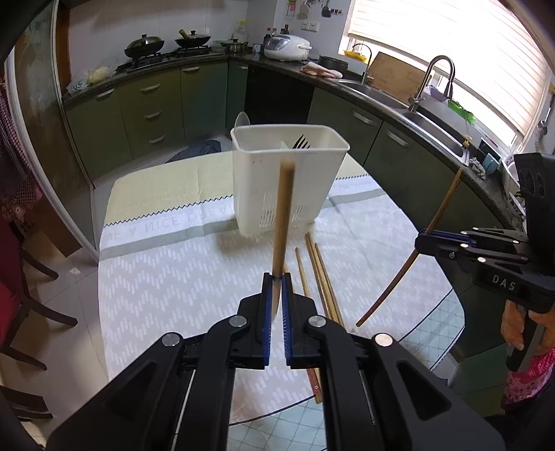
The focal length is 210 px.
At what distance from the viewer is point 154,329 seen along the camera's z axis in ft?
0.732

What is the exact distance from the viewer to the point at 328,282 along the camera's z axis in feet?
0.995

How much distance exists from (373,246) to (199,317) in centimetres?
31.0

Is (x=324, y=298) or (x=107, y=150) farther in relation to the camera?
(x=107, y=150)

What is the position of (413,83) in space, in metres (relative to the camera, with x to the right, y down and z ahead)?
(0.836, -0.877, 0.869)

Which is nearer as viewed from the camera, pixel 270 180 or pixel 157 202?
pixel 270 180

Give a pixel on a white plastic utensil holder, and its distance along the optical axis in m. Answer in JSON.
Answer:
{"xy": [314, 183], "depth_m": 0.281}

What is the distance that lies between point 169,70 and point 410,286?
170.4 centimetres

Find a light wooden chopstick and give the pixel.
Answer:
(283,215)

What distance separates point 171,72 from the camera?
3.490 ft

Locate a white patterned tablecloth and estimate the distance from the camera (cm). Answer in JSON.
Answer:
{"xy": [180, 263], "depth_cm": 28.9}

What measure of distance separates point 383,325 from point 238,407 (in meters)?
0.233

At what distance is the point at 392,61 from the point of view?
0.898 metres

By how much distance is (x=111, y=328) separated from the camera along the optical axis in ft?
0.676

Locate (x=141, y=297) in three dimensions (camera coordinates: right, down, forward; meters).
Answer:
(-0.189, 0.098, 0.246)

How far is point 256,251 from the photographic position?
321 millimetres

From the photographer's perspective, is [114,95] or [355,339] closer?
[355,339]

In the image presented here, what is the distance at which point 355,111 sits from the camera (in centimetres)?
81.1

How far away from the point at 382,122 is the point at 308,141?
0.687 m

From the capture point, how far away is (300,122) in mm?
1107
